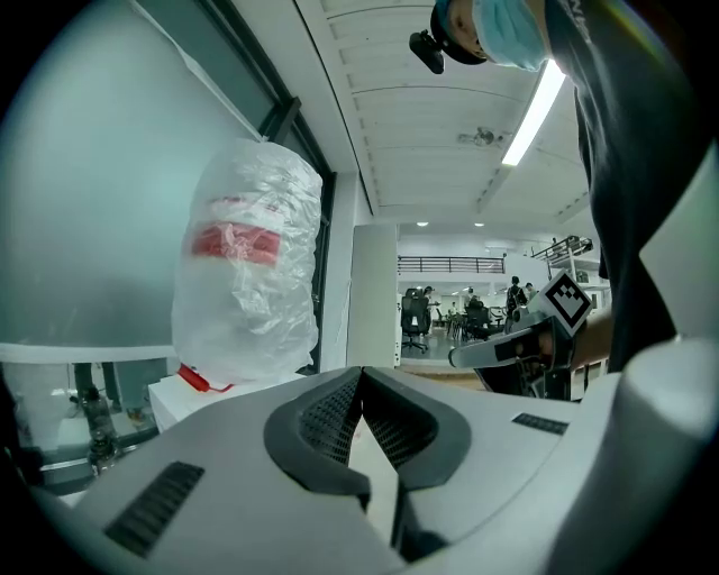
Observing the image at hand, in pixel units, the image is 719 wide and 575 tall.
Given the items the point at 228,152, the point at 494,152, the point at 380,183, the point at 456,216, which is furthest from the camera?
the point at 456,216

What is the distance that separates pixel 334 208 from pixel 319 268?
756 mm

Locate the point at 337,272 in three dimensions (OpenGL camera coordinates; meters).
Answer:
(-0.227, 0.143, -1.692)

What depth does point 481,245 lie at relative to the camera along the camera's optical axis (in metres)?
4.787

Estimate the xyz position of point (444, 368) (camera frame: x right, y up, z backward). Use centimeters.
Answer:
(138.5, -136.2, -247.0)

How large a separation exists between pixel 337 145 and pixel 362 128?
0.402 metres

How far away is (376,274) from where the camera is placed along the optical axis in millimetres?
1629

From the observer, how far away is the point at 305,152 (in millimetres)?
1482

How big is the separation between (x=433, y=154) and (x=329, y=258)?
1.972m

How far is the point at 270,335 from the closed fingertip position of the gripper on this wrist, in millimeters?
180

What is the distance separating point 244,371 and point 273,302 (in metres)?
0.118

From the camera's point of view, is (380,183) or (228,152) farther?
(380,183)

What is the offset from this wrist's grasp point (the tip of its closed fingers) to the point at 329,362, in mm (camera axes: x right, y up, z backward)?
(-301, -678, -1431)

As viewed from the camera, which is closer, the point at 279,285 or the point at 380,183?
the point at 279,285

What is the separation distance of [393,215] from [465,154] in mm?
1731

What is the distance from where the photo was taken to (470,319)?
134.22 inches

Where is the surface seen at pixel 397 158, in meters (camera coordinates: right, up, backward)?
(0.514, 1.778, -2.008)

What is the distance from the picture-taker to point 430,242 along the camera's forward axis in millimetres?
5113

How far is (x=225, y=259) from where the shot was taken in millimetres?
194

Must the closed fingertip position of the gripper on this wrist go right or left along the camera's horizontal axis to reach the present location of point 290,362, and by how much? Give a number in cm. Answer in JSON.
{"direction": "left", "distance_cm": 13.1}

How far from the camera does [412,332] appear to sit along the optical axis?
332.5cm

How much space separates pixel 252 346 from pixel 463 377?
2.898m

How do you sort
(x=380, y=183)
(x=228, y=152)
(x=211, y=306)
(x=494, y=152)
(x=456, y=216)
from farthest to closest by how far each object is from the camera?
(x=456, y=216), (x=380, y=183), (x=494, y=152), (x=228, y=152), (x=211, y=306)

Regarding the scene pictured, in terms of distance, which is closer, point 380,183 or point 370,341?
point 370,341

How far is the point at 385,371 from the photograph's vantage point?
0.322 ft

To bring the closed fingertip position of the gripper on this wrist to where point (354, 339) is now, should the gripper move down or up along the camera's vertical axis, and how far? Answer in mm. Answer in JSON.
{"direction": "down", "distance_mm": 448}

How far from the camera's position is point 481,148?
5.049 feet
